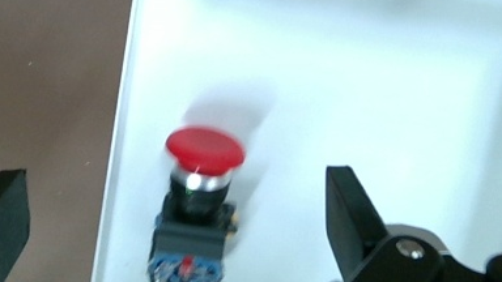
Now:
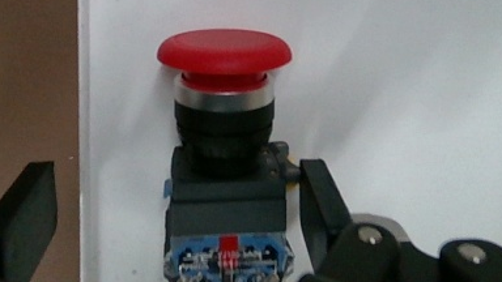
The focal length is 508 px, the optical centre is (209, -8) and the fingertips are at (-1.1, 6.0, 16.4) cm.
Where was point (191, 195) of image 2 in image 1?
[170, 228]
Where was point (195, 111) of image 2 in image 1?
[182, 183]
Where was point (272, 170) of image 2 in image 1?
[222, 221]
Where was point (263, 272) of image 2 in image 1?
[206, 280]
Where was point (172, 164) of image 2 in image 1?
[163, 207]
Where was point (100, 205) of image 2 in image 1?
[113, 220]
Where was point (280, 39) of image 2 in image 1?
[240, 150]
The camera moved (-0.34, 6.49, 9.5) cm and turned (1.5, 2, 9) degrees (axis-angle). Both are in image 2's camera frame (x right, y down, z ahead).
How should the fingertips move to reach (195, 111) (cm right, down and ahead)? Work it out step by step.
Match in image 1: (182, 183)
Lens distortion: small
With the camera's turn undone = (182, 183) rotated by (-1.5, -2, -9) degrees = (196, 202)
Parallax in y = 202 - 111 = 91 px
Pixels from centre = 202 - (-8) = 210 px
Depth = (focal length * move down - pixels from centre * move ahead) / parallax = (508 * 6.49 - 210 * 9.5) / 91 = (3296.92 - 1995) / 91 = 1301.92 / 91 = 14.3 cm
Right of the camera = (x - centre x) * depth / focal length = (195 - 209) * 14.3 / 508 = -0.4 cm
Down from the camera = (y - centre y) * depth / focal length = (111 - (-8)) * 14.3 / 508 = 3.3 cm
Offset = (right, down, depth) - fingertips = (-0.4, 3.3, 14.3) - (-1.1, 6.0, 16.4) = (0.7, -2.7, -2.1) cm
Between the fingers? no
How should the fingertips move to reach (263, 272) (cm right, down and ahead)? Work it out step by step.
Match in image 1: (206, 280)
Lens distortion: small
With the camera's turn undone = (206, 280) rotated by (-1.5, -2, -9) degrees = (235, 296)
Parallax in x = 235 - 263 = -28 px
Pixels from centre = 235 - 209 = 26 px
Depth = (focal length * move right - pixels from centre * move ahead) / parallax = (508 * (-0.34) - 26 * 9.5) / (-28) = (-172.72 - 247) / (-28) = -419.72 / (-28) = 15.0 cm
Right of the camera = (x - centre x) * depth / focal length = (263 - 209) * 15.0 / 508 = 1.6 cm
Down from the camera = (y - centre y) * depth / focal length = (272 - (-8)) * 15.0 / 508 = 8.3 cm
Offset = (right, down, depth) - fingertips = (1.6, 8.3, 15.0) - (-1.1, 6.0, 16.4) = (2.7, 2.3, -1.4) cm
Between the fingers? no
